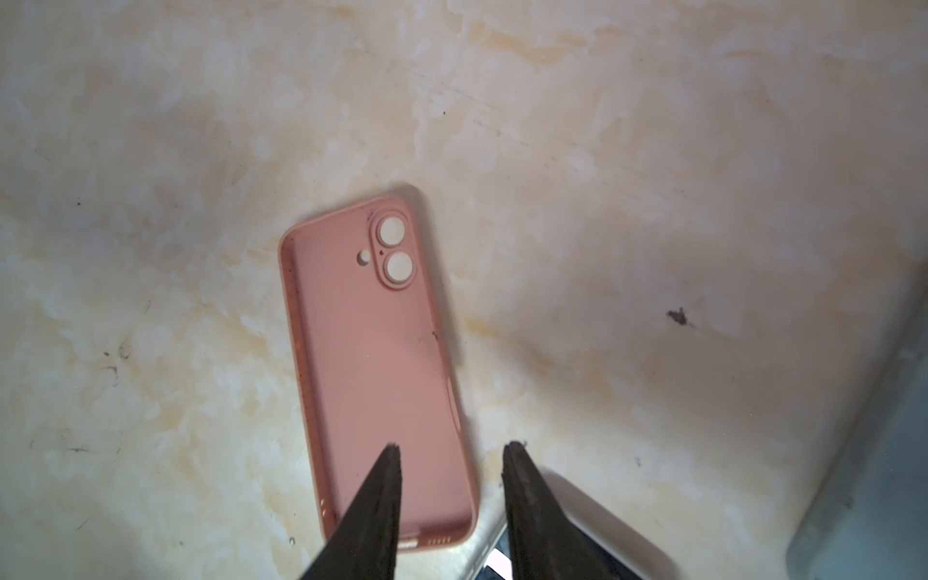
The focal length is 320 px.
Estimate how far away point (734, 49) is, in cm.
14.3
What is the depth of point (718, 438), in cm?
13.1
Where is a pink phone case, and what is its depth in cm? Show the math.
Location: (369, 349)
Edge pixels: (299, 389), (446, 364)
Apparent size = sqrt((446 - 299)^2 + (389 - 364)^2) = 149 px
Physical size ≈ 7.5 cm
Depth = focal length * physical size / apparent size = 320 * 7.5 / 149 = 16.1 cm
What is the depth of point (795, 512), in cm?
12.4
